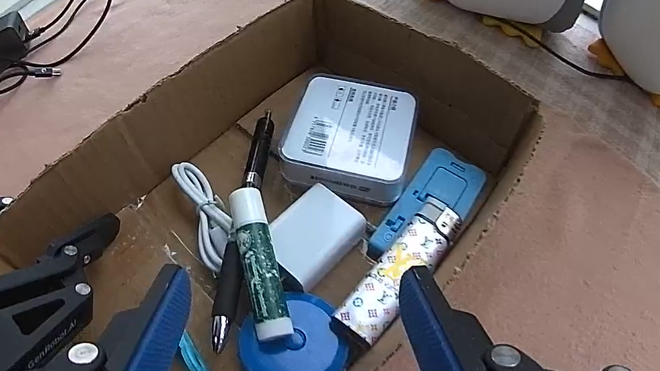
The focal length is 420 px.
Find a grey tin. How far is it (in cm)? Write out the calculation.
Position in the image: (349, 142)
Edges: (287, 124), (408, 152)
Size in pixels = sqrt((408 - 287)^2 + (152 - 124)^2) = 124 px
Physical size: about 6.8 cm
Depth = focal length * physical size / size in pixels = 420 * 6.8 / 124 = 23.0 cm
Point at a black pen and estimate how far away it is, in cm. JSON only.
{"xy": [259, 154], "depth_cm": 23.1}
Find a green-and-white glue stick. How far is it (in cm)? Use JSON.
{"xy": [258, 271], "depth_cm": 17.6}
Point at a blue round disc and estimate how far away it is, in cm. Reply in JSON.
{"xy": [298, 355], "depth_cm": 17.1}
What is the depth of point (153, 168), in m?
0.241
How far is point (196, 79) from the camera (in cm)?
23.0
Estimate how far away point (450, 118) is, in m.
0.237
